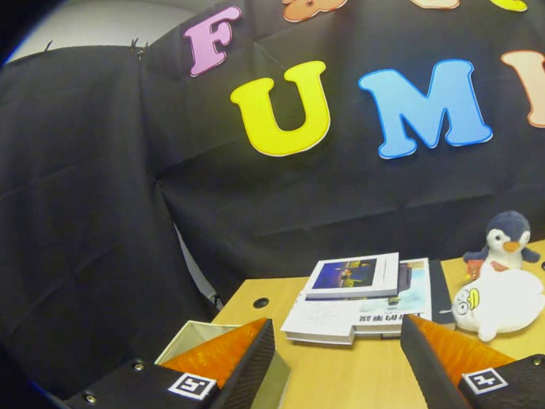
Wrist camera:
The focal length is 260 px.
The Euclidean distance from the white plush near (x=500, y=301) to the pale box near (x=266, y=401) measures 0.479 m.
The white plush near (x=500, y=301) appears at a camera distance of 0.293 m.
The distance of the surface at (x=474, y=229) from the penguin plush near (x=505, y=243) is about 0.312 m.
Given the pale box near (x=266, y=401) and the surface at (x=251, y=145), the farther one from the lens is the surface at (x=251, y=145).
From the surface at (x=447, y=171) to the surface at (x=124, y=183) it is 1.151 m.
